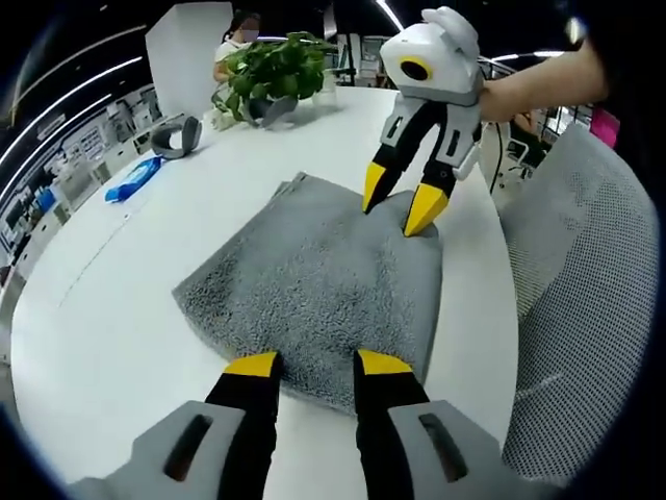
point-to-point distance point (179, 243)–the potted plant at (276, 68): 530 mm
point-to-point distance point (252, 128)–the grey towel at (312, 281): 577 mm
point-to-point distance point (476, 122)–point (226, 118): 670 mm
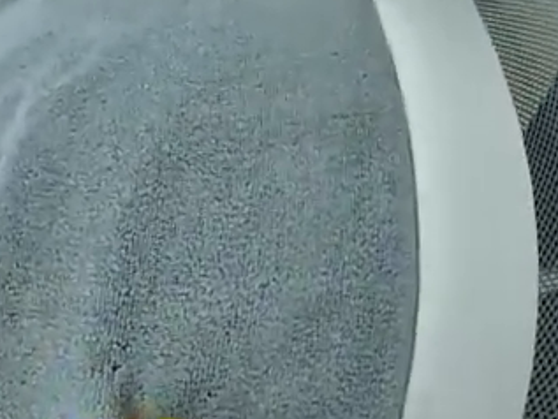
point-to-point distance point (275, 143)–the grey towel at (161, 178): 46 mm
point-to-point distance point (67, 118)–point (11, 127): 39 mm
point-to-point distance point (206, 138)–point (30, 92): 113 mm
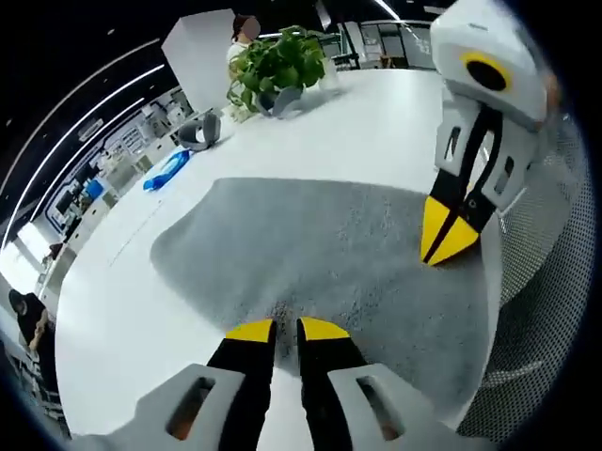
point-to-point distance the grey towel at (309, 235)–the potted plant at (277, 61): 573 mm
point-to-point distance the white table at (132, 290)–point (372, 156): 413 mm
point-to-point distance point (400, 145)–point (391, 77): 891 mm
